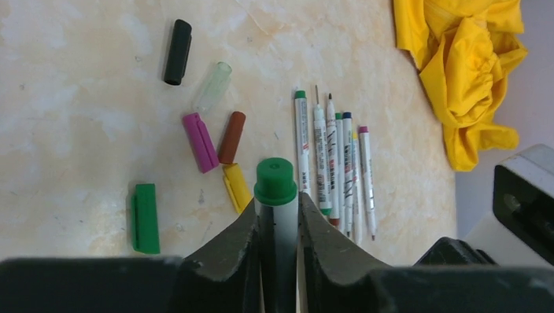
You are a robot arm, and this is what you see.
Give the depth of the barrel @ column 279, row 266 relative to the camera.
Somewhere near 10.1 cm.
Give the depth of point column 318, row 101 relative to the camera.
Somewhere near 34.1 cm.
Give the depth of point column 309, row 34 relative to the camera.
Somewhere near 33.9 cm.
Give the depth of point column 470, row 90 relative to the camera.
Somewhere near 55.6 cm.
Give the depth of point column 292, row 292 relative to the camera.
Somewhere near 10.4 cm.
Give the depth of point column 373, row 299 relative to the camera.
Somewhere near 3.2 cm.
